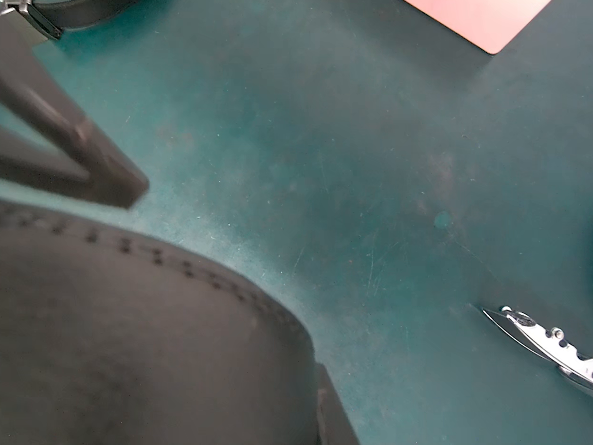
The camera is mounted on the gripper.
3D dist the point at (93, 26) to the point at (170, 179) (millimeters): 175
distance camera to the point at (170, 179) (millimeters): 280
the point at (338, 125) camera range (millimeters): 295
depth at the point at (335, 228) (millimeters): 282
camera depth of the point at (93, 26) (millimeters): 295
